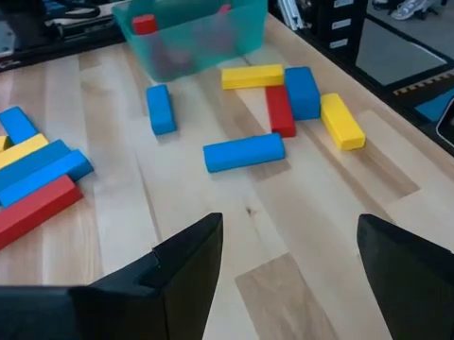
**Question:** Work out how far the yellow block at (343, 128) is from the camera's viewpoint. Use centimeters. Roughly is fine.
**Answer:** 30

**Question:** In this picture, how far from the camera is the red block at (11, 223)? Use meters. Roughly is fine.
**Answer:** 0.25

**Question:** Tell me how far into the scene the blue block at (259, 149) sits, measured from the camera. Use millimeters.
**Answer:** 288

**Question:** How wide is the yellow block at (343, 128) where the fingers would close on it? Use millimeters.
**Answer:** 29

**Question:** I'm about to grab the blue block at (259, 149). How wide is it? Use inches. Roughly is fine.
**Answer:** 1

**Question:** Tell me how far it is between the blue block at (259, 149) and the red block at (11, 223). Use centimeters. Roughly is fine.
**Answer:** 22

